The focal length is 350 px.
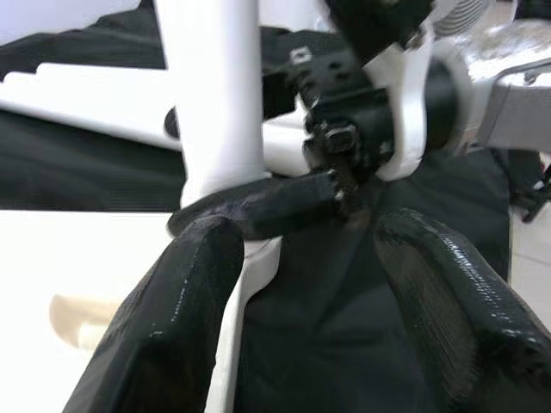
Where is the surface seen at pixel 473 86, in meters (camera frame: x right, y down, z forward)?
(0.085, -0.052, 0.151)

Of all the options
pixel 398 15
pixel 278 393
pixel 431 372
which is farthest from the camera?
pixel 278 393

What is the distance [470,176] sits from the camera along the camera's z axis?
278 millimetres

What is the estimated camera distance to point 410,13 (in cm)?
11.7

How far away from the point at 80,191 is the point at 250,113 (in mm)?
164

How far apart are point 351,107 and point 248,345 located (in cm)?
12.5

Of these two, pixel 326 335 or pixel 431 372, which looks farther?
pixel 326 335

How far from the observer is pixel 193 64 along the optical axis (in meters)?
0.144

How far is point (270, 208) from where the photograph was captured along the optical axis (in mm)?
138

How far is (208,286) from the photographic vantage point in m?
0.071

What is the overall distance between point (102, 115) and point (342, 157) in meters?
0.229

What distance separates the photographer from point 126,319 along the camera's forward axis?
0.060 metres

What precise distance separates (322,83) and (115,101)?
211mm

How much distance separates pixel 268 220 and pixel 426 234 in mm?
72

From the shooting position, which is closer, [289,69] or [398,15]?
[398,15]

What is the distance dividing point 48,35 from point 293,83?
1.572 ft

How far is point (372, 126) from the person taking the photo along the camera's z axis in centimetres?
14.7

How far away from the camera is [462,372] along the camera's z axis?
0.200 ft

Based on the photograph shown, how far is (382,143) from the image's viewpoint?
0.150 meters

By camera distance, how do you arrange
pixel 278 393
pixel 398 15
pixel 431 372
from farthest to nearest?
pixel 278 393, pixel 398 15, pixel 431 372

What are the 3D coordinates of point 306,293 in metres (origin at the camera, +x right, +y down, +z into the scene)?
(0.016, 0.050, 0.199)

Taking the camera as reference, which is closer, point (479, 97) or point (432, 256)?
point (432, 256)

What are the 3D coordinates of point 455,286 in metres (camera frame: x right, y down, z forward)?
(0.032, 0.015, 0.063)
